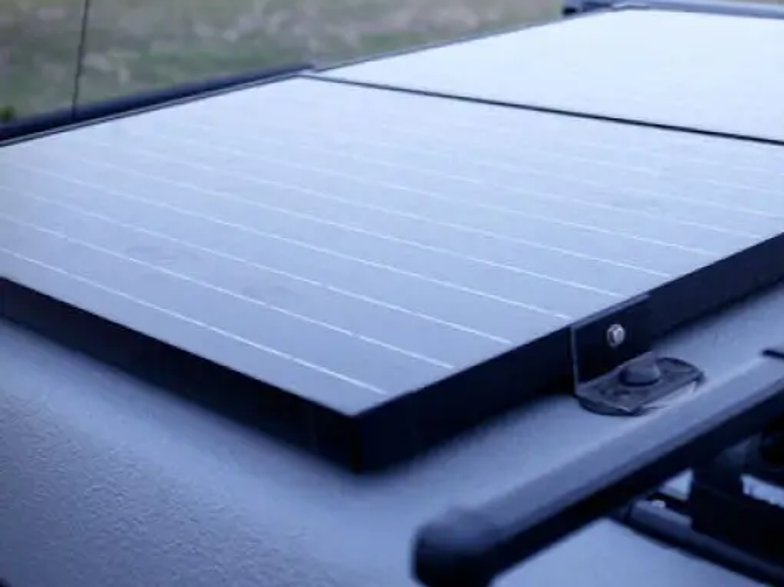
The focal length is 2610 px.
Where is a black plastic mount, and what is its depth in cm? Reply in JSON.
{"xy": [624, 363], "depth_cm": 162.6}
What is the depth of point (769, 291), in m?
1.77
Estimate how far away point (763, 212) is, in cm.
181.9
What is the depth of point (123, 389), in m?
1.63
